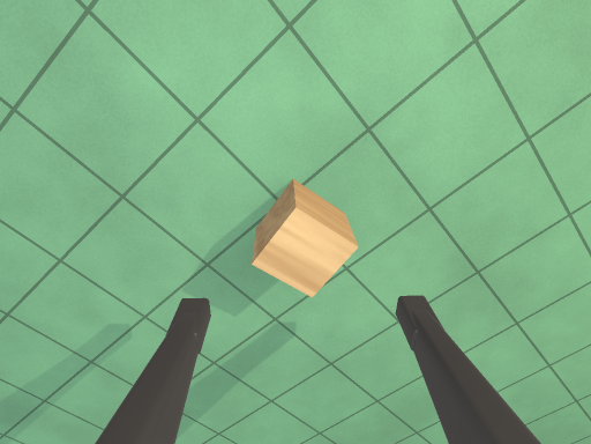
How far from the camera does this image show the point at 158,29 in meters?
0.108

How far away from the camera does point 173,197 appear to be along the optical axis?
134 millimetres

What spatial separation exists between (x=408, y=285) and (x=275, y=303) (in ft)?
0.211

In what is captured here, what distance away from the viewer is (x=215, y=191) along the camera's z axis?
13.4cm

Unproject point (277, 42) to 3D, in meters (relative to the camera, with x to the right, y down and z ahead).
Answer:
(-0.006, -0.059, 0.111)

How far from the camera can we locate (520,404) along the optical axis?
20.7cm

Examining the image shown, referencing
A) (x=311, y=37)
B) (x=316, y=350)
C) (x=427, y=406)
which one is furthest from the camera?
(x=427, y=406)

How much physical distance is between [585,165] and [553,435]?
0.640ft

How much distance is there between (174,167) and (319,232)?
0.202ft

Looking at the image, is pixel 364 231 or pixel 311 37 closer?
pixel 311 37

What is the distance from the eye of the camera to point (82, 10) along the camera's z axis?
0.105m

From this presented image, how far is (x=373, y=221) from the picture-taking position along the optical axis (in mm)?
144

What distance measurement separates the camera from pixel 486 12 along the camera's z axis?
0.360 feet

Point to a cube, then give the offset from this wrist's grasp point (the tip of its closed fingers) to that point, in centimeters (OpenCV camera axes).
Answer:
(303, 239), offset (0.0, -2.3, -0.3)

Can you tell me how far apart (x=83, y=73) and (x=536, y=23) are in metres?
0.152

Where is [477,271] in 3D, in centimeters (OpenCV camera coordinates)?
(8.6, 2.3, 15.8)

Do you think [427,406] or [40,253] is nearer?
[40,253]

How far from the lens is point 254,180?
5.23 inches
